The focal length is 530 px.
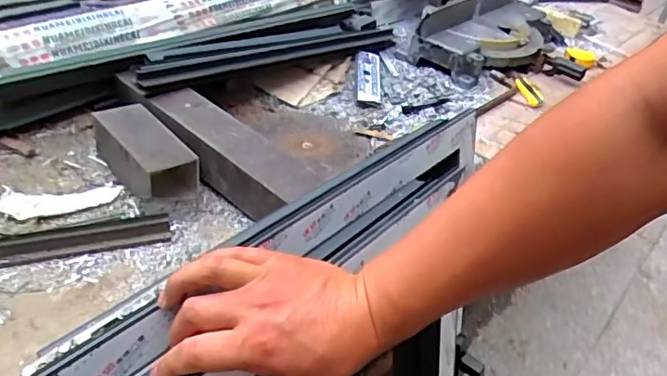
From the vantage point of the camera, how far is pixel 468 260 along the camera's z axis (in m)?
0.362

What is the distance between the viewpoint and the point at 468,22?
135.6cm

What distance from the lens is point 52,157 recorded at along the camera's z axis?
92.2 cm

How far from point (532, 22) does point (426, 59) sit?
1.318 ft

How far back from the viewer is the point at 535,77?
1.306 meters

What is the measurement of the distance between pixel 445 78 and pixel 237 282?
0.989 metres

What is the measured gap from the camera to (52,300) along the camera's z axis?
0.687 m

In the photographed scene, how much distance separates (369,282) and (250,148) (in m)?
0.480

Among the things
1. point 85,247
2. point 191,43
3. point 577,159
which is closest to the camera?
point 577,159

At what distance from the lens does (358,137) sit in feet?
3.421

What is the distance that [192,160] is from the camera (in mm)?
827

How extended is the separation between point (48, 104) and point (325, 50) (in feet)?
1.844

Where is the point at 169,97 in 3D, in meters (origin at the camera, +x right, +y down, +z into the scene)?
(-0.284, -0.159, 0.939)

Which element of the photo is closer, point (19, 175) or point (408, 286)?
point (408, 286)

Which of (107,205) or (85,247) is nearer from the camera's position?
(85,247)

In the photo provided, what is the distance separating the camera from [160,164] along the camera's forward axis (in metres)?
0.798

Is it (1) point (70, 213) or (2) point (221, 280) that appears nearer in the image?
(2) point (221, 280)

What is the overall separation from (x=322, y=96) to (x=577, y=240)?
0.886 m

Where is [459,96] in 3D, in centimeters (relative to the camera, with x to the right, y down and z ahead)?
(29.4, -21.4, 120.2)

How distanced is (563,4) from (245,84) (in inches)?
51.36

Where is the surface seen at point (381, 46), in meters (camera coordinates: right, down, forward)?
(0.125, -0.363, 1.339)

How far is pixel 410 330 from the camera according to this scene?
0.401 metres

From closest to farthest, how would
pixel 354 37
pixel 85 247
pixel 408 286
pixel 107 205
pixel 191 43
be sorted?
pixel 408 286, pixel 85 247, pixel 107 205, pixel 191 43, pixel 354 37
